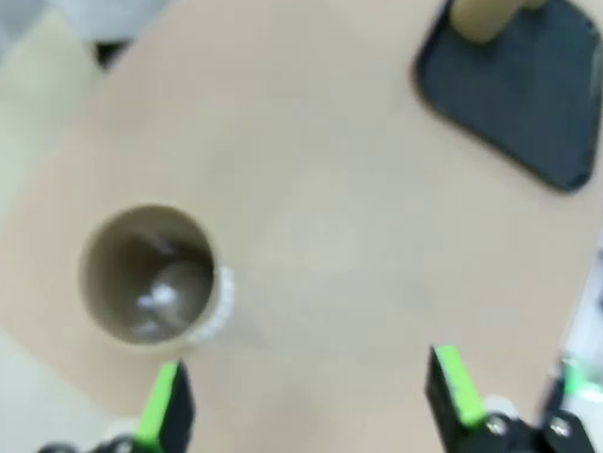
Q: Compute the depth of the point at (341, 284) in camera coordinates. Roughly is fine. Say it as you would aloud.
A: Forty centimetres.
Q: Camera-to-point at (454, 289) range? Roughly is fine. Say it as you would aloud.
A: Forty-one centimetres.
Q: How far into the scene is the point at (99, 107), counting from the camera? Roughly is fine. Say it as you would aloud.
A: Forty-two centimetres.
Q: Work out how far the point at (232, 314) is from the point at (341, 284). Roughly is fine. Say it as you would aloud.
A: Ten centimetres.
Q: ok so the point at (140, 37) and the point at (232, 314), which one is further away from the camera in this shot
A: The point at (140, 37).
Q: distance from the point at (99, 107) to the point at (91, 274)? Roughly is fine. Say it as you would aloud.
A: Twenty-six centimetres.
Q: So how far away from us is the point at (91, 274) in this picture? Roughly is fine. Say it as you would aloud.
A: Twenty-four centimetres.
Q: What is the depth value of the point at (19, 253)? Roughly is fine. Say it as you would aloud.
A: Thirty-seven centimetres.
